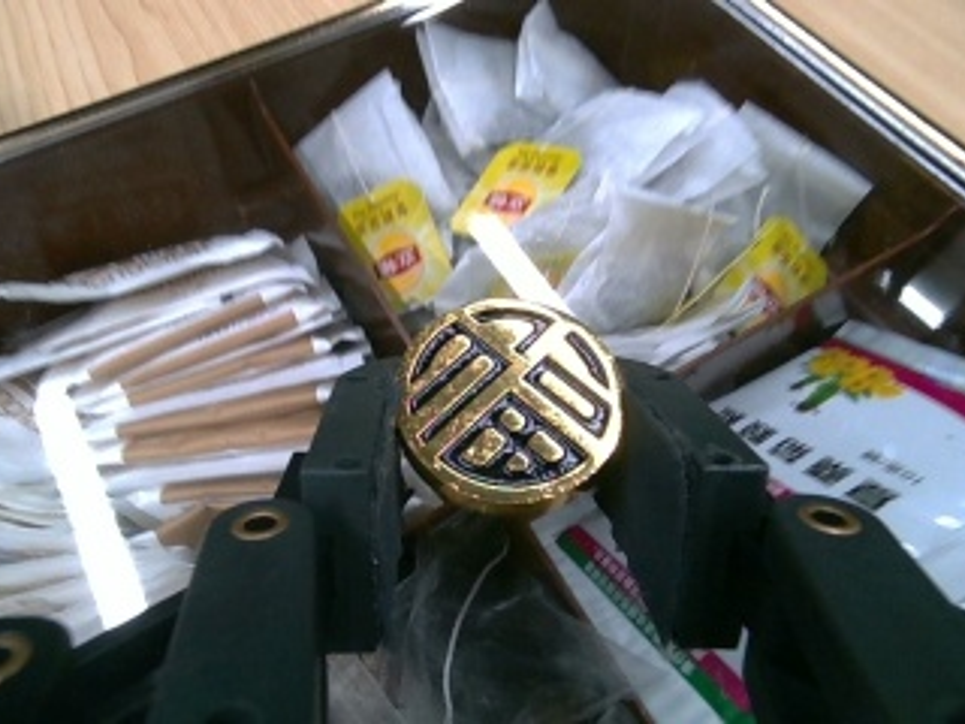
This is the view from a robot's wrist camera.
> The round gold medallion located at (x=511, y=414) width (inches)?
1.2 in
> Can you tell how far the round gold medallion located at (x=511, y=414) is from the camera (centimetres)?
9.2 cm
